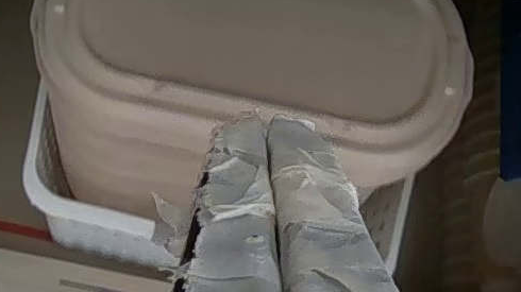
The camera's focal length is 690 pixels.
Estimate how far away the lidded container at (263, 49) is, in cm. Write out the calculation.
Actual span ≈ 22.7 cm
Endpoints: (41, 75), (461, 27)
Span in pixels = √((461 − 41)² + (75 − 27)²) = 423 px
Distance = focal length × actual span ÷ span in pixels = 690 × 22.7 ÷ 423 = 37.0 cm
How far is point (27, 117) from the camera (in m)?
0.633
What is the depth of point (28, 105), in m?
0.636
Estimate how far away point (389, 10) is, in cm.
37.3
